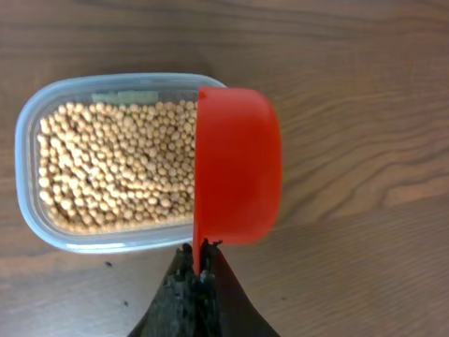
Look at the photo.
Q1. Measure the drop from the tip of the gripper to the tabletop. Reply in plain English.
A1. I'd estimate 17.8 cm.

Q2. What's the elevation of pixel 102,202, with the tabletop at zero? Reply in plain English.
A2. Its height is 5.3 cm.

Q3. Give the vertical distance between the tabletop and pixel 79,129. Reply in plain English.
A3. It's 5.4 cm up.

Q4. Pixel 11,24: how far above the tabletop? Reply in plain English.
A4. It's 0.0 cm up.

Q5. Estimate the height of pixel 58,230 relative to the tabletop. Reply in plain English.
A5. Its height is 6.6 cm.

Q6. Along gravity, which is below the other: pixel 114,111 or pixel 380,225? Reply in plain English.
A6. Pixel 380,225 is lower.

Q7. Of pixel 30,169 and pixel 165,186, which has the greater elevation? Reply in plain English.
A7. Pixel 30,169 is higher.

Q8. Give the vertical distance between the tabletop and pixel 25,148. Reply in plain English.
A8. It's 7.0 cm up.

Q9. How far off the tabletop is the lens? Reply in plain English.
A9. The camera is at 27.6 cm.

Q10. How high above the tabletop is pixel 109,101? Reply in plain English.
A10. Its height is 5.6 cm.

